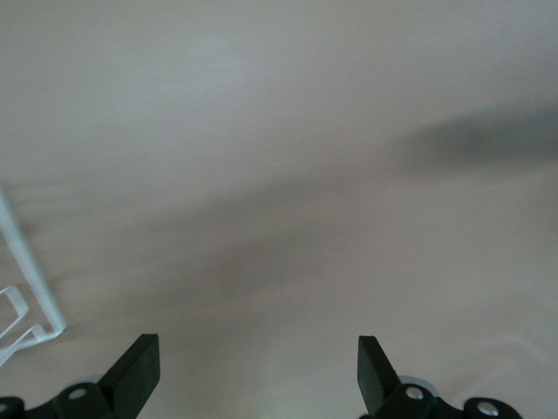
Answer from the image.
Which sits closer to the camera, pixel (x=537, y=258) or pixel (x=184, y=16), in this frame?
Pixel (x=184, y=16) is closest.
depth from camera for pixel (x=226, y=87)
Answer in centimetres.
Its depth is about 44.9 cm.
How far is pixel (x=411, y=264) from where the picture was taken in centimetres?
Estimated at 56.5 cm.
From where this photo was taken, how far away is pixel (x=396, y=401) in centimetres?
That's 10.1 cm.
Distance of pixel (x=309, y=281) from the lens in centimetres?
It's roughly 53.7 cm from the lens.
